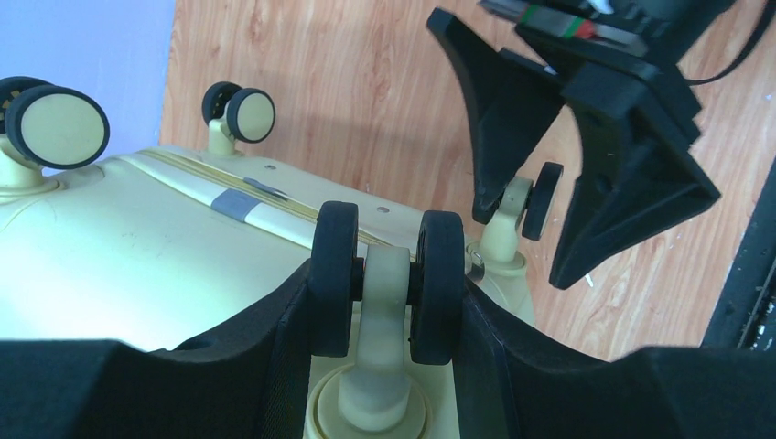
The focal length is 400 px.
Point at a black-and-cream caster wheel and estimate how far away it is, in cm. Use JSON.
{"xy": [440, 258], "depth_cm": 11.9}
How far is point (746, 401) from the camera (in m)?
0.032
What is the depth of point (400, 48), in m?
0.429
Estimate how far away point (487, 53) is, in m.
0.192
